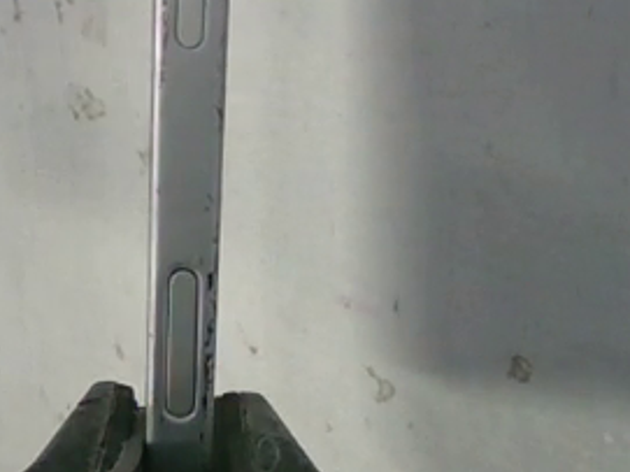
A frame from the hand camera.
[request] The spot at pixel <403, 259> closer than 380 millimetres to the lens?
Options: No | Yes
[reply] Yes
[request] Distance of the spot at pixel <563, 126> from the lens?
Options: 103 millimetres | 164 millimetres
[reply] 164 millimetres
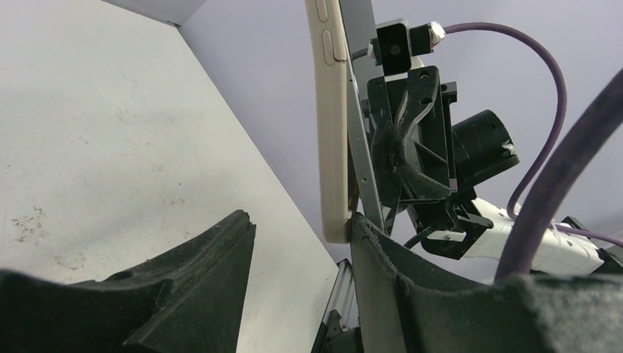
[request] The spot at pixel <317, 308> closer than 200 millimetres to the lens?
Options: Yes | No
[reply] No
[request] Distance of the spot at pixel <61, 184> from the lens?
Options: 197 millimetres | 319 millimetres | 122 millimetres | 517 millimetres
[reply] 319 millimetres
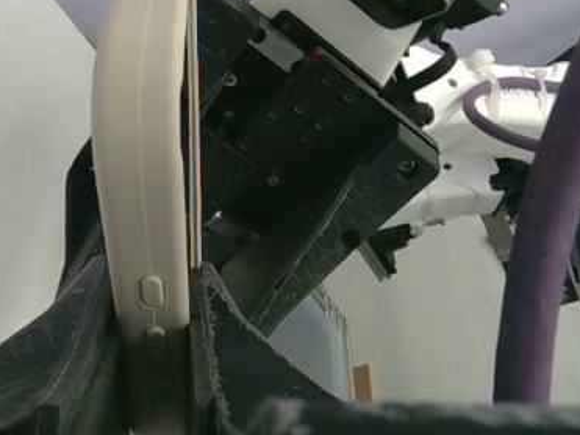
[request] The spot at pixel <357, 58> closer than 300 millimetres to the lens?
Options: No | Yes
[reply] Yes
[request] Distance of the spot at pixel <524, 108> from the lens?
Options: 214 millimetres | 457 millimetres
[reply] 457 millimetres
